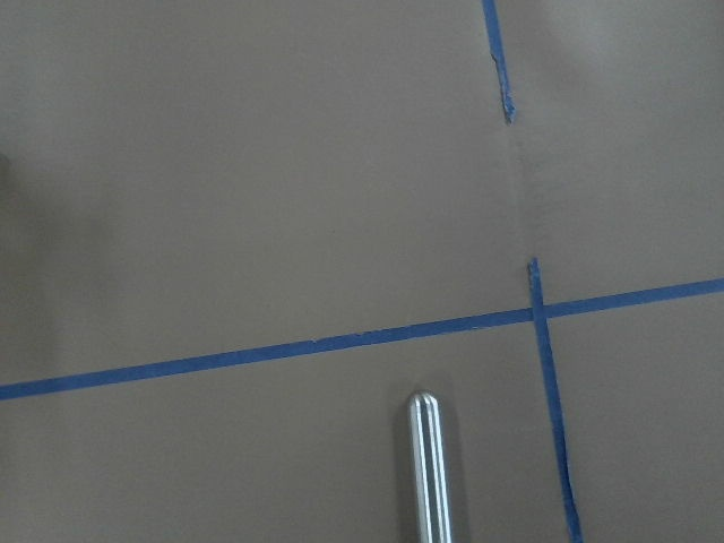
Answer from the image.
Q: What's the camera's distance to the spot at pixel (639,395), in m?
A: I'd say 0.388 m.
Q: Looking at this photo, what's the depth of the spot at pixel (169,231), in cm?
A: 37.9 cm from the camera.
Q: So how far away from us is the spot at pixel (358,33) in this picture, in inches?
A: Somewhere near 15.9 in.
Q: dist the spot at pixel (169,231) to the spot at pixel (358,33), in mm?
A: Roughly 207 mm in a straight line.
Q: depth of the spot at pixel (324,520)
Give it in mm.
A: Its depth is about 365 mm.
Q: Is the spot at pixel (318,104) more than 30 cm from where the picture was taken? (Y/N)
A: Y
